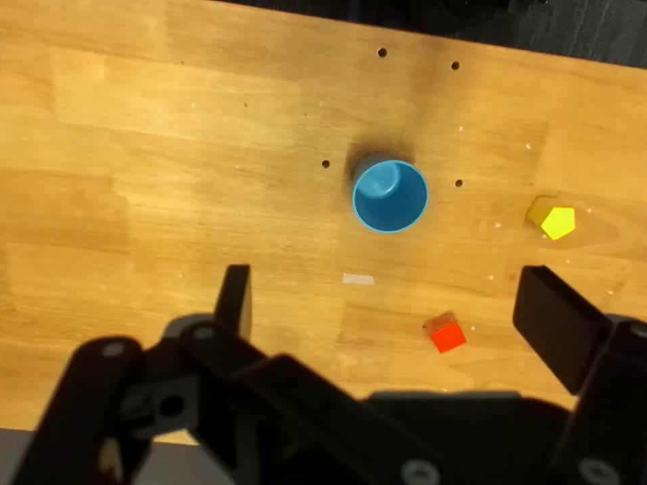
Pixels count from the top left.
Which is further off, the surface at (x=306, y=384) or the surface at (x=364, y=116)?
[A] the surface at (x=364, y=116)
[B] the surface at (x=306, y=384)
A
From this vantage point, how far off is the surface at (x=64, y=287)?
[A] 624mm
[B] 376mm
A
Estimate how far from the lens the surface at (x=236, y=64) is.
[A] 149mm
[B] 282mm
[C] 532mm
C
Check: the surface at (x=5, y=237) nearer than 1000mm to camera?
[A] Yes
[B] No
A
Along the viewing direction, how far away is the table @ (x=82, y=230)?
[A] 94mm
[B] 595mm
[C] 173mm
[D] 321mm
B
